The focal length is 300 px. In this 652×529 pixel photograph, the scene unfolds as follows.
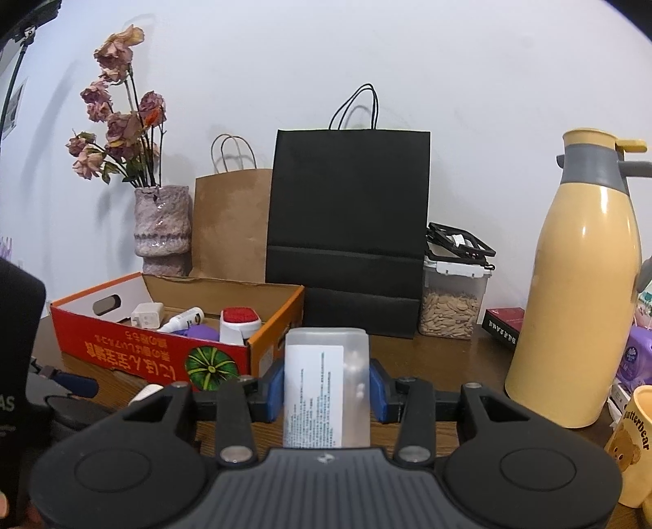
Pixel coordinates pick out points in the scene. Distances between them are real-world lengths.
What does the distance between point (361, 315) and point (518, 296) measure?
33.5 cm

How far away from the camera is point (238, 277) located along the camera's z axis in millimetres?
552

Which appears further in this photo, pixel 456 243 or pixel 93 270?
pixel 93 270

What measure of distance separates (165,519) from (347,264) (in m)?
0.445

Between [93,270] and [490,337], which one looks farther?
[93,270]

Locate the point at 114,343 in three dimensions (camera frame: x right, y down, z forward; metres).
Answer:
(-0.240, 0.056, 0.277)

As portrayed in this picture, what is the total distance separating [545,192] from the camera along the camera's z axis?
1.490 ft

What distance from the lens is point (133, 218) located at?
2.259 feet

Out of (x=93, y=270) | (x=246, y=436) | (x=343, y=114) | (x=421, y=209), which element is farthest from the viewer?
(x=93, y=270)

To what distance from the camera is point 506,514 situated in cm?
3.4

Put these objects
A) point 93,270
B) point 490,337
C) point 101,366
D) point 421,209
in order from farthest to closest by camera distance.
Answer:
point 93,270, point 490,337, point 421,209, point 101,366

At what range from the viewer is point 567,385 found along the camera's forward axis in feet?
0.723

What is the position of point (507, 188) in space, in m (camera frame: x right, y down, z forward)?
(0.343, -0.201, 0.475)

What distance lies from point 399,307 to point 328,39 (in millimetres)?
566

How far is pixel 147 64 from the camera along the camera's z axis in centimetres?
56.2

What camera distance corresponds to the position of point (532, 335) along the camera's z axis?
0.876 feet

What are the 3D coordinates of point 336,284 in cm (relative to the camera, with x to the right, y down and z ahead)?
(1.5, -1.5, 47.7)

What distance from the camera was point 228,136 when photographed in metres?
0.571

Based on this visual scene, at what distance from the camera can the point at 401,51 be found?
446 mm

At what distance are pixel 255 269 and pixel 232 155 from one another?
10.57 inches

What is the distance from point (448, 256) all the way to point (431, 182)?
0.161 m

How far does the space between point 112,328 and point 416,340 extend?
1.380 ft

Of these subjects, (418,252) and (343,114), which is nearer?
(418,252)
